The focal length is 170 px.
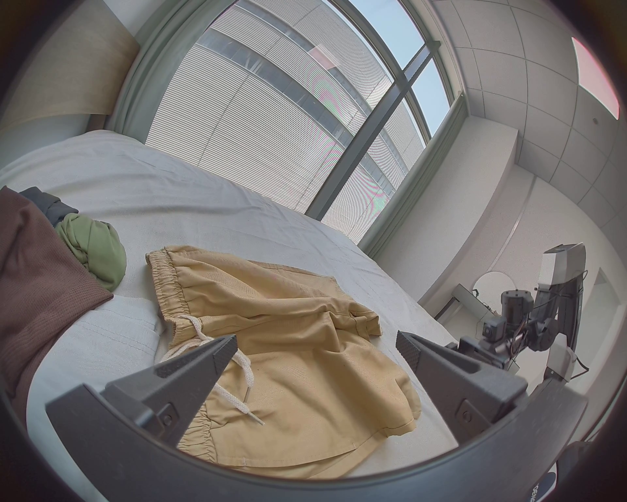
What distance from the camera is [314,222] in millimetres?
1257

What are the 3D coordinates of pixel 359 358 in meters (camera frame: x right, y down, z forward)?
(0.074, 0.171, 0.238)

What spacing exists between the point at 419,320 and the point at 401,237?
147.7cm

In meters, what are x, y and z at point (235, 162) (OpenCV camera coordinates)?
(-0.494, -0.567, 0.950)

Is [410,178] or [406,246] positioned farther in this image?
[406,246]

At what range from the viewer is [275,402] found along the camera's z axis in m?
0.144

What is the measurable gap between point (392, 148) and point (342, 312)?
69.70 inches

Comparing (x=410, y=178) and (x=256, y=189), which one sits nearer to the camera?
(x=256, y=189)

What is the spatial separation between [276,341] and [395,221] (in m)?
2.046

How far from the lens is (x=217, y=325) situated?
15.9cm

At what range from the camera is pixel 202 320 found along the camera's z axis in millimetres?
148

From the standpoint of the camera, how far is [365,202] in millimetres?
1663

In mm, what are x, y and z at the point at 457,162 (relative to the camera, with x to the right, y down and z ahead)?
(1793, -1100, 1540)

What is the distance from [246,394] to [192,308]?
0.108 meters

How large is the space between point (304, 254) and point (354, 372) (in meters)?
0.417

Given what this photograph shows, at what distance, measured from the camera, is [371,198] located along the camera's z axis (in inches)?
65.69

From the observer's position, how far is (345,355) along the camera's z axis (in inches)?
8.90

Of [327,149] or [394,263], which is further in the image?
[394,263]

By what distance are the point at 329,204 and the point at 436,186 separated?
1465 mm

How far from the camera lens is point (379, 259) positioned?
6.807 feet

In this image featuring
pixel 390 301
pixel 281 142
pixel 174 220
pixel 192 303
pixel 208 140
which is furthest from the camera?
pixel 281 142

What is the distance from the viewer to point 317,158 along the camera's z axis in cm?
122.7

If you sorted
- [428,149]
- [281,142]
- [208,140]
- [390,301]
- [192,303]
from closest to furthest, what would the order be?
[192,303], [390,301], [208,140], [281,142], [428,149]
